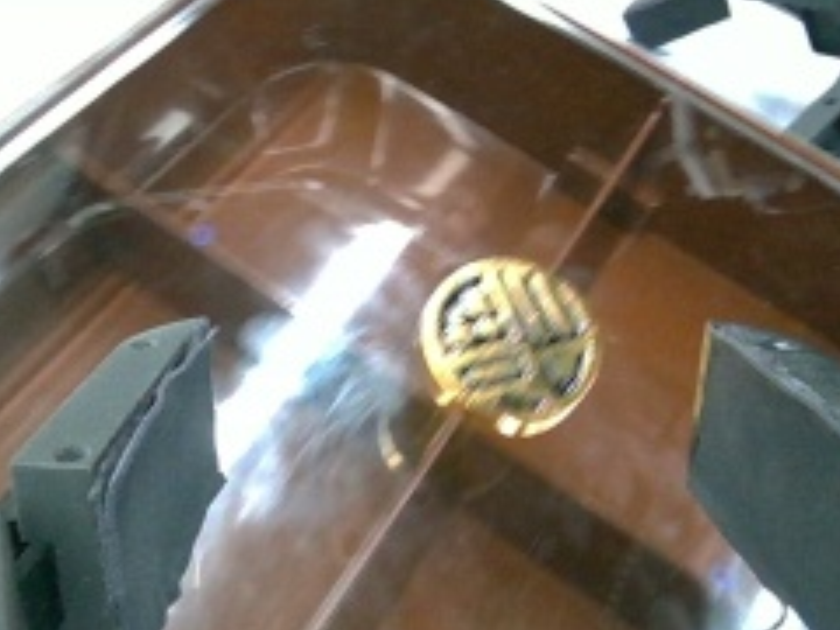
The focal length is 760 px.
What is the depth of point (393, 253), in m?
0.249
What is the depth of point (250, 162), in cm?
25.6
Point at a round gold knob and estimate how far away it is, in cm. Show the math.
Pixel: (512, 344)
Endpoints: (429, 305), (589, 385)
Apparent size = √((589 − 429)² + (385 − 305)²) = 179 px
Real size ≈ 3.2 cm
Distance = focal length × real size ÷ apparent size = 760 × 3.2 ÷ 179 = 13.6 cm
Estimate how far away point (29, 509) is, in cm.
7.0
